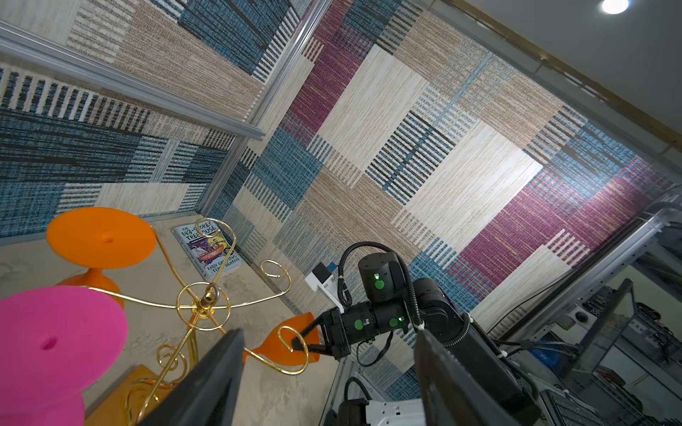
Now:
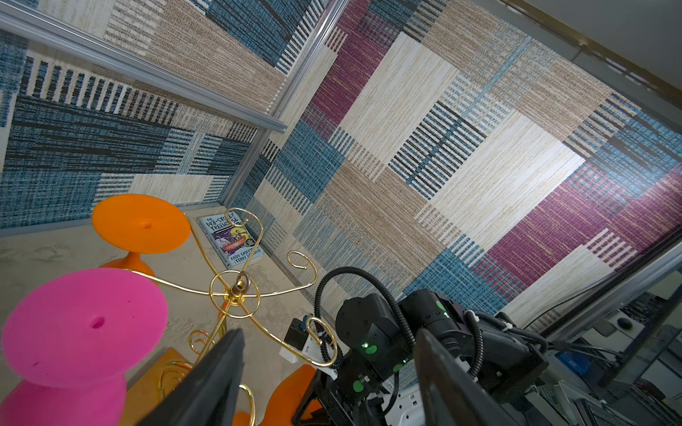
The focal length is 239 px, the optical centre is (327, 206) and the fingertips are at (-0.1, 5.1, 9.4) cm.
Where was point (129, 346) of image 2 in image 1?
[83, 366]
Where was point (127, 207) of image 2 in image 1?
[86, 221]
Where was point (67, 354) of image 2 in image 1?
[14, 378]
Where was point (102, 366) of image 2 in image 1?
[52, 389]
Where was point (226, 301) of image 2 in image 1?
[194, 314]
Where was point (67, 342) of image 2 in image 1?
[14, 366]
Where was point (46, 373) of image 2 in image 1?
out of view
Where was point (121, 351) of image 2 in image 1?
[75, 372]
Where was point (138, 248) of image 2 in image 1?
[98, 264]
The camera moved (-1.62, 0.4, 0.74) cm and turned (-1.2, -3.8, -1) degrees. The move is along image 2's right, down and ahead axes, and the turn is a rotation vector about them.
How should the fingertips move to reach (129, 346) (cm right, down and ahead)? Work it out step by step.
In image 1: (83, 366)
Lens distortion: small
Corrected for the turn = (83, 366) rotated by (1.2, 3.8, 1) degrees = (114, 346)
Shift in x = 114 − 129 = -15 px
Pixels from centre = 114 − 327 = -213 px
Depth = (focal length × move right − pixels from centre × move ahead) / shift = (239 × (-1.62) − (-213) × 0.74) / (-15) = (-387.18 − (-157.62)) / (-15) = -229.56 / (-15) = 15.3 cm
Right of the camera ≈ -12.7 cm
Down from the camera ≈ 8.5 cm
Offset = (right, down, depth) − fingertips = (-12.7, 8.5, 15.3) − (-0.1, 5.1, 9.4) = (-12.6, 3.4, 5.9) cm
If I closed now, would that point be between the fingertips? no
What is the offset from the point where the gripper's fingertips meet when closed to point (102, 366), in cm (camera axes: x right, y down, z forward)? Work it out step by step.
In image 1: (52, 389)
Lens distortion: small
Corrected for the turn = (52, 389) rotated by (1.2, 3.8, 1) degrees = (87, 365)
Shift in x = 87 − 102 = -15 px
Pixels from centre = 87 − 327 = -240 px
Depth = (focal length × move right − pixels from centre × move ahead) / shift = (239 × (-1.62) − (-240) × 0.74) / (-15) = (-387.18 − (-177.6)) / (-15) = -209.58 / (-15) = 14.0 cm
Right of the camera ≈ -13.2 cm
Down from the camera ≈ 8.9 cm
Offset = (right, down, depth) − fingertips = (-13.2, 8.9, 14.0) − (-0.1, 5.1, 9.4) = (-13.1, 3.8, 4.6) cm
If I closed now, would that point be between the fingertips? no
